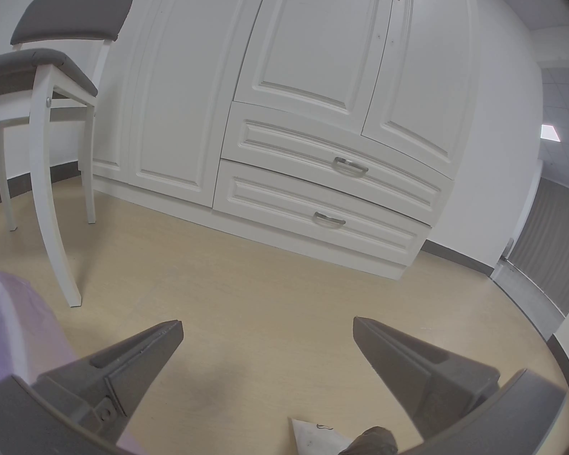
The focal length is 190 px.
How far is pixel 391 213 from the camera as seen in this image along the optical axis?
59.2 centimetres

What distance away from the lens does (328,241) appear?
2.132ft

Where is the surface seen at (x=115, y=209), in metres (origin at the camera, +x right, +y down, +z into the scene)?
(-0.666, -0.076, 0.557)

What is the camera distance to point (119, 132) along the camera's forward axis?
1.676ft

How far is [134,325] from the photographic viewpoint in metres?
0.25

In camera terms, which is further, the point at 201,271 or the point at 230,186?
the point at 230,186

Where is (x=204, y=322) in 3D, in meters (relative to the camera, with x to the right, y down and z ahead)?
(-0.158, 0.191, 0.326)

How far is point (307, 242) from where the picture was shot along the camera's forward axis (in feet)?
2.19

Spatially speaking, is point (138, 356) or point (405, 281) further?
point (405, 281)

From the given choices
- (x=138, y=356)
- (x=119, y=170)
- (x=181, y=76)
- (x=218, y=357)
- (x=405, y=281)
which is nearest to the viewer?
(x=138, y=356)

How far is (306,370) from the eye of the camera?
0.30 m

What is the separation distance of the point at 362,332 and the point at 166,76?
0.79 meters

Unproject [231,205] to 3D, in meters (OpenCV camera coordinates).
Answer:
(-0.182, -0.077, 0.618)

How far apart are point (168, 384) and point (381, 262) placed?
73.5 cm

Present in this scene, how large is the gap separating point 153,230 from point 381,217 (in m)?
0.78

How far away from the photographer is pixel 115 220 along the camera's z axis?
500mm

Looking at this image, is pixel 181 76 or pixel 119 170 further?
pixel 119 170

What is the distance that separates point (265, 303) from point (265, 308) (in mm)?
18

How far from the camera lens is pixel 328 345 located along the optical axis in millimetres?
364

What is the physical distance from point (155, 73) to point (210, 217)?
574 millimetres

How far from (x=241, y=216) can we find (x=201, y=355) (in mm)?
456

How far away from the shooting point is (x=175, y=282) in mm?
386

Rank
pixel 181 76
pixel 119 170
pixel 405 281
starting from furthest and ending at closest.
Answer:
pixel 405 281 → pixel 119 170 → pixel 181 76
